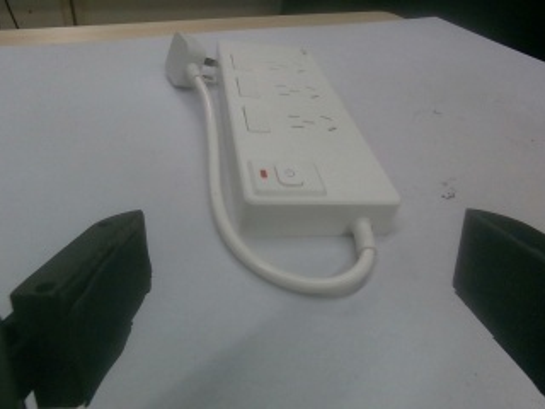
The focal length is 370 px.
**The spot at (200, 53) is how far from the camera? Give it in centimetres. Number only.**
28.7

